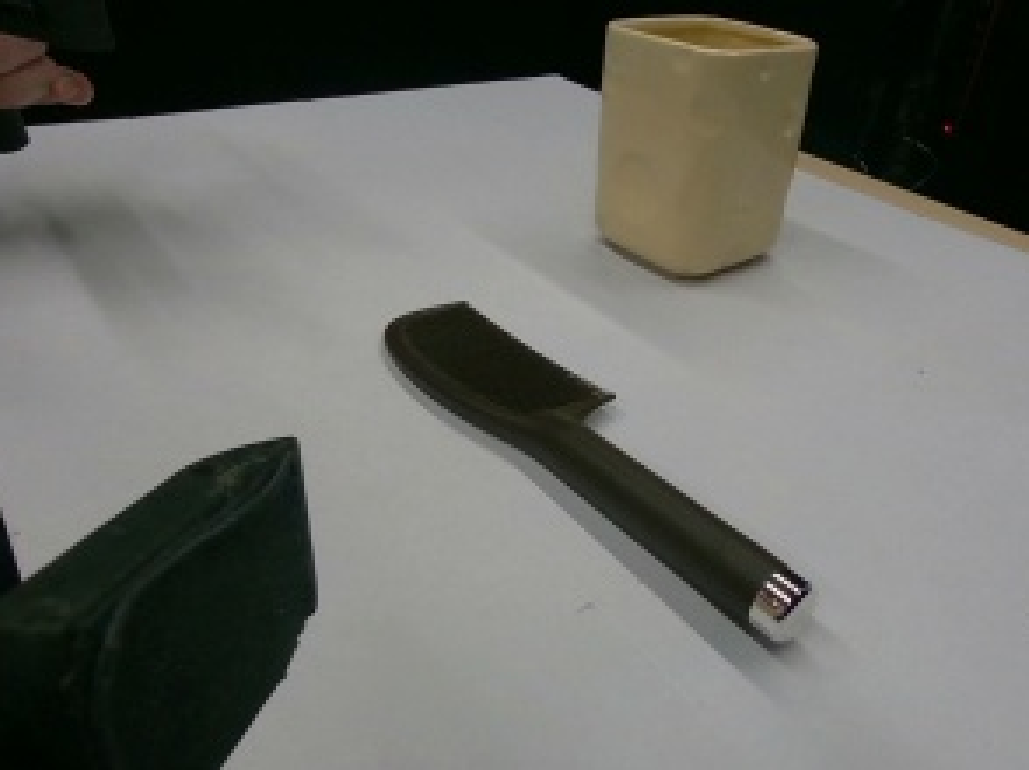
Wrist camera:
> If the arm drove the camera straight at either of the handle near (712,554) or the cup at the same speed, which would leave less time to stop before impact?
The handle
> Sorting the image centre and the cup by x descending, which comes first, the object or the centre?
The object
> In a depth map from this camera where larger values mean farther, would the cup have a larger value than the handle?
Yes
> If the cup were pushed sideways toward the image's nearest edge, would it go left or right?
Right
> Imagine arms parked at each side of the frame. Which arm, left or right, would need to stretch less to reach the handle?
Right
